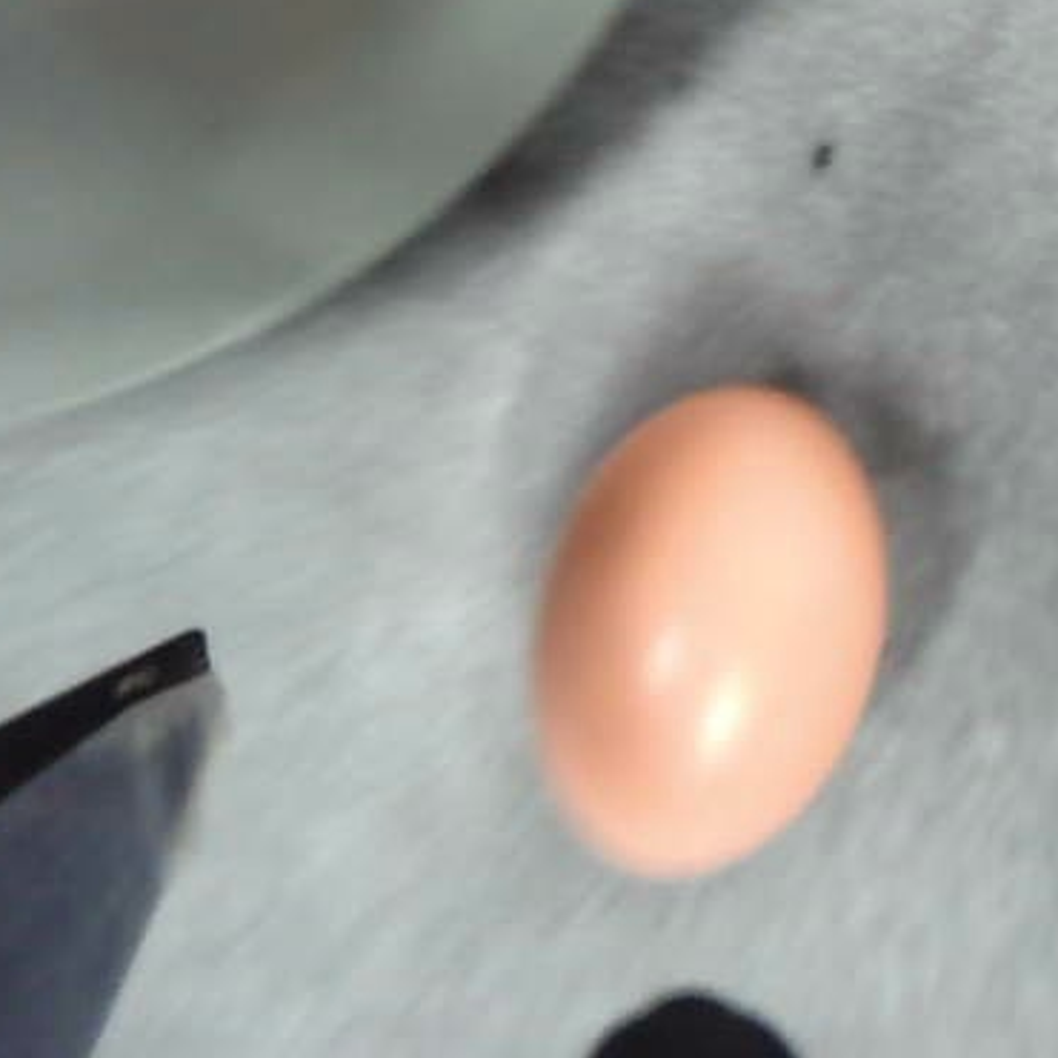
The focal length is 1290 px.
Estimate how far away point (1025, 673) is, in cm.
18.0
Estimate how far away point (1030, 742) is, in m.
0.18
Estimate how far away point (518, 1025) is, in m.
0.18
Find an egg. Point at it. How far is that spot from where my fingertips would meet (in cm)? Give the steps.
Where the fingertips would meet: pixel (670, 665), depth: about 13.4 cm
Egg: pixel (710, 636), depth: about 15.2 cm
Ahead = object depth - fingertip depth = 15.2 - 13.4 = 1.8 cm
Right of the fingertips: about 0.5 cm
Down from the fingertips: about 0.0 cm
Total distance = sqrt(ahead^2 + right^2 + down^2) = sqrt(1.8^2 + 0.5^2 + 0.0^2) = 1.9 cm
